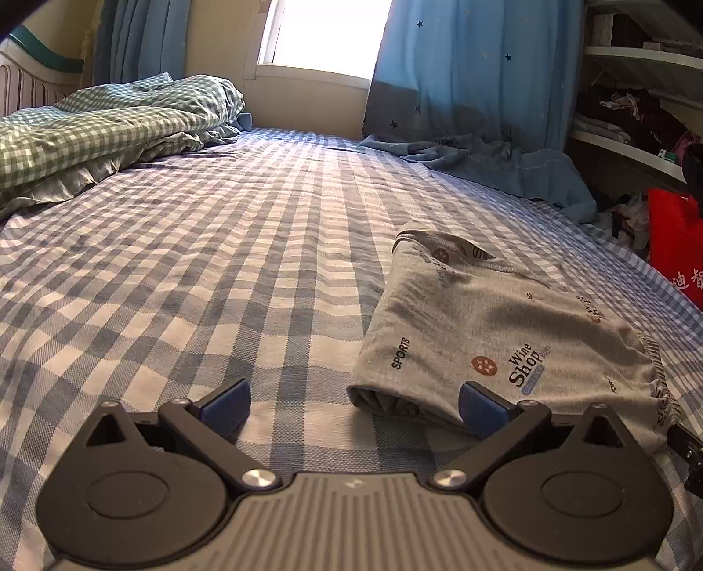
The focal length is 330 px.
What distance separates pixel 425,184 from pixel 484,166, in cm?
approx. 54.8 cm
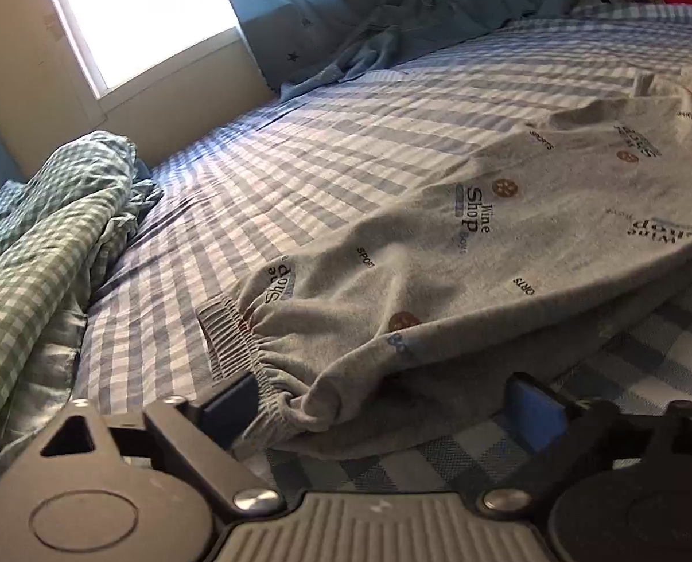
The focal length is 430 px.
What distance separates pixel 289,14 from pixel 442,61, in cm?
approx. 68.0 cm
